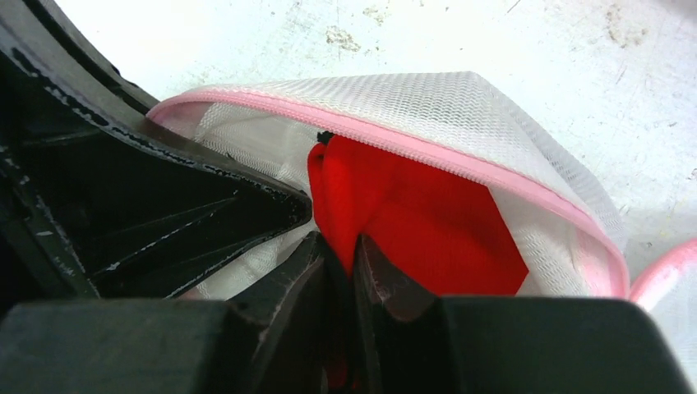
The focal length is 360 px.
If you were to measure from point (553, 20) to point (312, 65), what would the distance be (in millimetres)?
135

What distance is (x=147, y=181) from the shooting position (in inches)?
3.88

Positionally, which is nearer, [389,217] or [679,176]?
[389,217]

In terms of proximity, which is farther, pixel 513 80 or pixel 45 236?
pixel 513 80

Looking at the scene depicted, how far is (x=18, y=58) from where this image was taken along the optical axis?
6.5 cm

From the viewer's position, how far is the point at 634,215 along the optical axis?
0.183m

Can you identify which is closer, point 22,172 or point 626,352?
point 626,352

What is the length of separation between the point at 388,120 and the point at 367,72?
124mm

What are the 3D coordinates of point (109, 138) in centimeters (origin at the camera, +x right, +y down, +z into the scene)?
(-5.7, -1.4, 8.5)

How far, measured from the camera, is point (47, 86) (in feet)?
0.229

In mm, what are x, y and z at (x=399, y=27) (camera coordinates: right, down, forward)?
(31, -96, 201)

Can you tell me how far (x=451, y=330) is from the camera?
32mm

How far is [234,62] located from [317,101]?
0.144 meters

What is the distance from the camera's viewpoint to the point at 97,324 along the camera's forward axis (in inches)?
1.27

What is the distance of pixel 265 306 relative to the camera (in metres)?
0.073

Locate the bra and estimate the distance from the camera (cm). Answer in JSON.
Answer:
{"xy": [419, 230], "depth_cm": 15.3}

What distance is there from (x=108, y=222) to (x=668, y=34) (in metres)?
0.268

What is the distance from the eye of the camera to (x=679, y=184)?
0.596 feet
